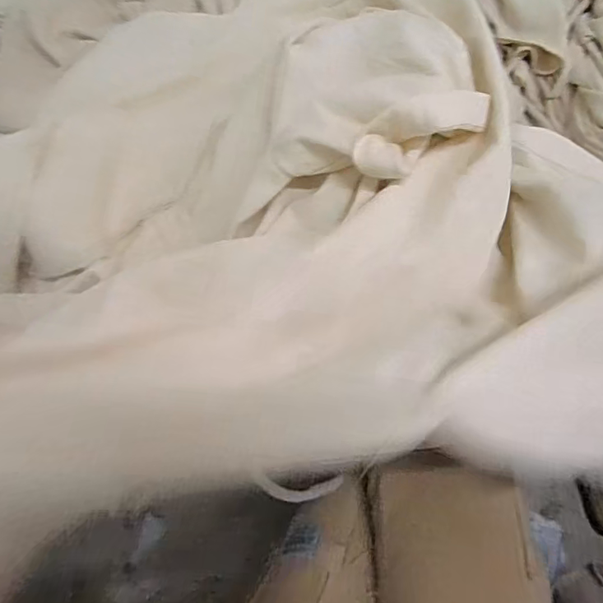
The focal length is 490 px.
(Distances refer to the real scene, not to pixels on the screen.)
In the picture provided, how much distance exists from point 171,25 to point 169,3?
0.03 meters

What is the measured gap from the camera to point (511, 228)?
34.1cm

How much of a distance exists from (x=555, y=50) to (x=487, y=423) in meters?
0.41

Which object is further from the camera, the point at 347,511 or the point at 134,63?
the point at 347,511

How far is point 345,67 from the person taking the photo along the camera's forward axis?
1.183 ft

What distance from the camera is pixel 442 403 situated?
0.595ft

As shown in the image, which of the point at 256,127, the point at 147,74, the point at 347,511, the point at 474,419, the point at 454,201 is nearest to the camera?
the point at 474,419

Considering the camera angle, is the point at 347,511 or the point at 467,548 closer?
the point at 467,548

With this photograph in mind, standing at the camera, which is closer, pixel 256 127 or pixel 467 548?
pixel 256 127

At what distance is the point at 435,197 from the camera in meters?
0.33

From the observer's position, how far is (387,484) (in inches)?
19.42

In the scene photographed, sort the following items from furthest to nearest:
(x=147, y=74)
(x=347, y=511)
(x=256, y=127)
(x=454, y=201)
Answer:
(x=347, y=511)
(x=147, y=74)
(x=256, y=127)
(x=454, y=201)

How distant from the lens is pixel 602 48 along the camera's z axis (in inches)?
16.23

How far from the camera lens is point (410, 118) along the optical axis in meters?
0.30

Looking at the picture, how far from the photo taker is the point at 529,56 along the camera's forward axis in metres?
0.43

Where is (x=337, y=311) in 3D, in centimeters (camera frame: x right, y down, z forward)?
(2.4, 0.3, 30.6)

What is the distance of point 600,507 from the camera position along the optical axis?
98.3 cm

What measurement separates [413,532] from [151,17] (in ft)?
1.80

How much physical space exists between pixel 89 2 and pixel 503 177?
49.2cm

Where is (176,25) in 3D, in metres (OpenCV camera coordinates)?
(-0.121, -0.271, 0.456)

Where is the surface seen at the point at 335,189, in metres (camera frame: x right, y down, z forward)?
(0.026, -0.083, 0.344)

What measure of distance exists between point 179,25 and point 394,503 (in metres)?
0.50

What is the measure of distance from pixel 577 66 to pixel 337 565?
53.8cm
